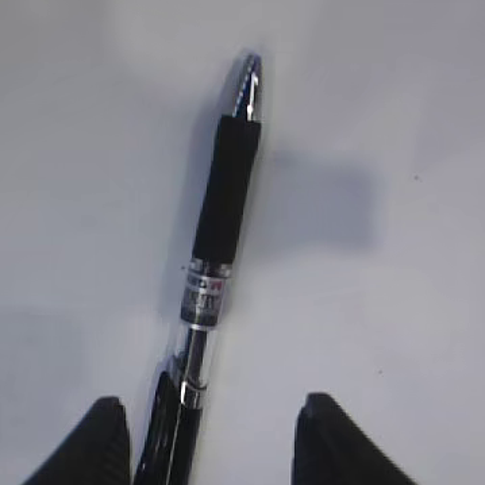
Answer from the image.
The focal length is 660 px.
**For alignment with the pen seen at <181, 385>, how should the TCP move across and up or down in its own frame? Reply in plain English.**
The in-plane displacement from the gripper axis to the pen seen at <181, 385> amounts to 6 mm to the left and 33 mm down.

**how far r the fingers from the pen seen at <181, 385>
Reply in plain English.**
Measured at the fingertips, my distance to the pen seen at <181, 385> is 68 mm.

